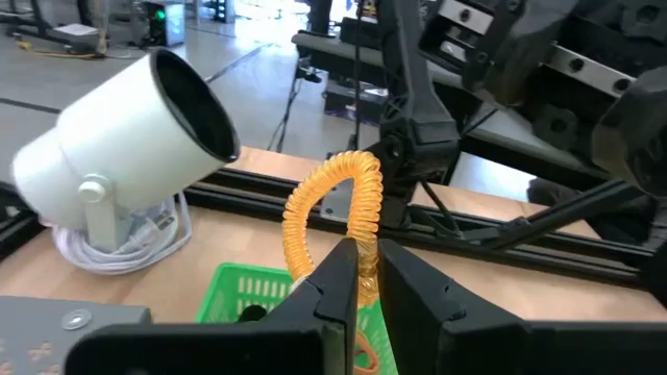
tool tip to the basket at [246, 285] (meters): 0.205
